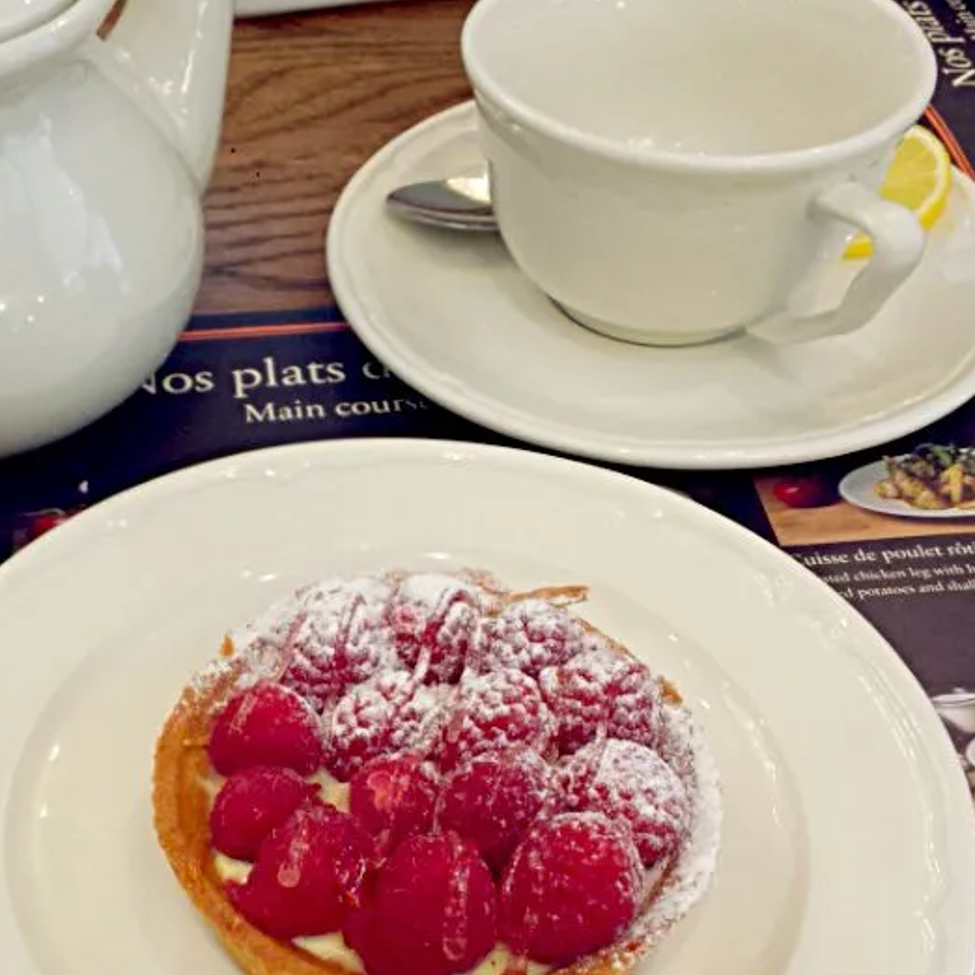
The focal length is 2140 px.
Give me the width of the raspberry located at <570, 888>, please. I need it in mm. -> 22
In terms of depth, which comes first from the camera: the lemon slice or the raspberry located at <570, 888>? -> raspberry
What's the camera's distance to the raspberry tart, in mm? -> 364
